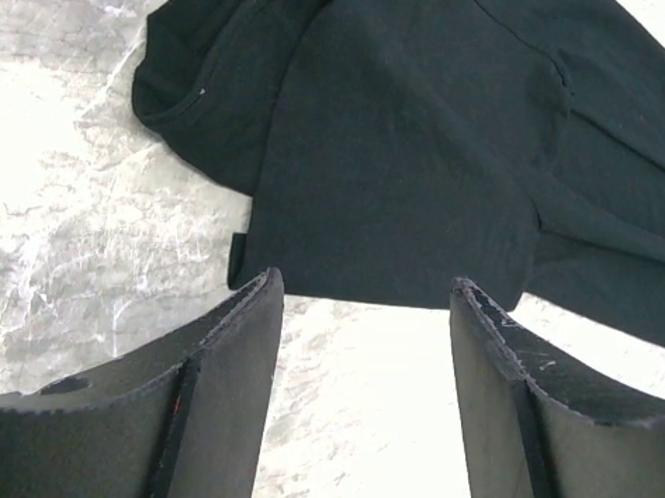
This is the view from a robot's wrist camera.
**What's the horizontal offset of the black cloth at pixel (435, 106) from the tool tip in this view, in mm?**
32 mm right to line up with the black cloth at pixel (435, 106).

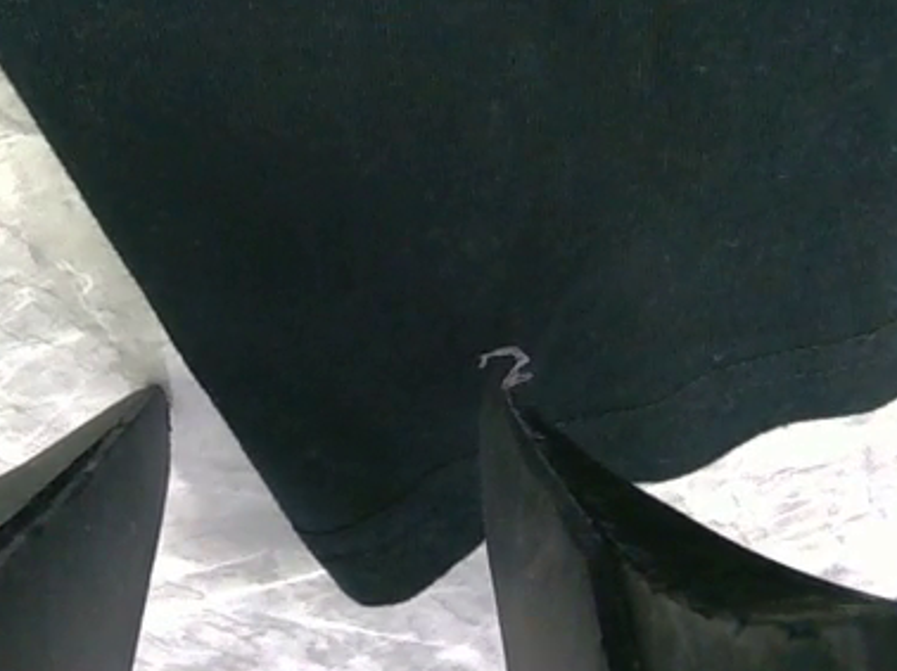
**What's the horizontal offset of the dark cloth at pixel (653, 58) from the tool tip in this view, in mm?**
44 mm right to line up with the dark cloth at pixel (653, 58).

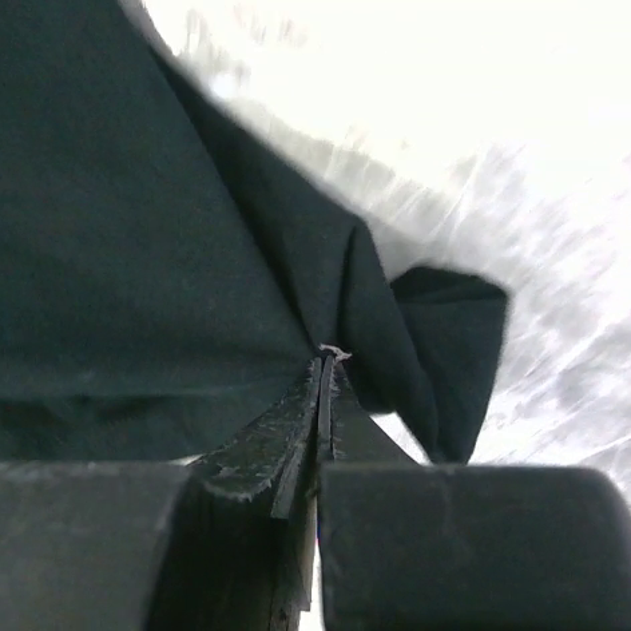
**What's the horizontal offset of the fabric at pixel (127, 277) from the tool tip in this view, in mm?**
73 mm left to line up with the fabric at pixel (127, 277).

